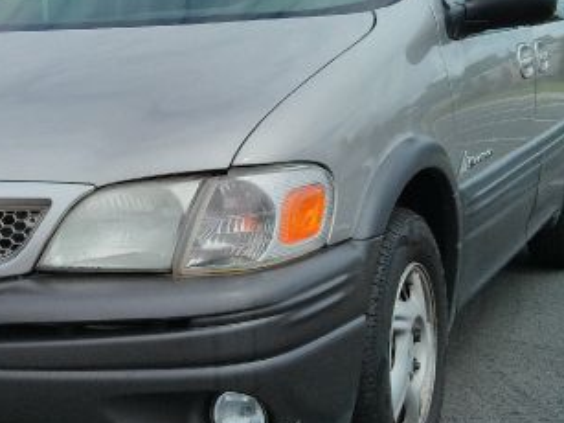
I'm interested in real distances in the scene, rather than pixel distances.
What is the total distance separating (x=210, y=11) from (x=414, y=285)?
92 cm

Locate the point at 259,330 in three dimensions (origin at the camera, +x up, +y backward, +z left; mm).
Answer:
(-224, -2069, 42)

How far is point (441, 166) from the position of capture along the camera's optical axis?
112 inches

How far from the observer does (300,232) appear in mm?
2208

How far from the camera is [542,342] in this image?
4186 millimetres

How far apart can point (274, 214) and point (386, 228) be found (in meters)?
0.44

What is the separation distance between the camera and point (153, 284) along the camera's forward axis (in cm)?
206

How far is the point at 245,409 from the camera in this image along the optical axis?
2.19m

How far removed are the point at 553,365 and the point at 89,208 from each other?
7.55 ft

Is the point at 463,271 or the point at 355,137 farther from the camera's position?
the point at 463,271

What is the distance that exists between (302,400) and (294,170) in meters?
0.46

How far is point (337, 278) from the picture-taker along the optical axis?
2.24 metres

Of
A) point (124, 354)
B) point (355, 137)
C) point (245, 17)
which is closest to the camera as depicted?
point (124, 354)

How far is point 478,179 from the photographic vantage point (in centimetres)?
334

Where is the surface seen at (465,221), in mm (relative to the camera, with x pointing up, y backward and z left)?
(-28, -3162, -525)

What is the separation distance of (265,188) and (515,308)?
2.78 metres

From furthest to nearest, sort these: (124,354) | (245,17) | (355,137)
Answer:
(245,17), (355,137), (124,354)

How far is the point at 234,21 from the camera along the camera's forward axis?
9.23 ft

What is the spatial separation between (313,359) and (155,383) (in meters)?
0.34

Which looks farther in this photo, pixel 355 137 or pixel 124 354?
pixel 355 137

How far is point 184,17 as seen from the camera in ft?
9.64

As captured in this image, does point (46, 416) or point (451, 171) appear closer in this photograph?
point (46, 416)

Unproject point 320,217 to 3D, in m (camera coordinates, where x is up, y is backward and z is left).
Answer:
(-0.01, -2.25, -0.08)
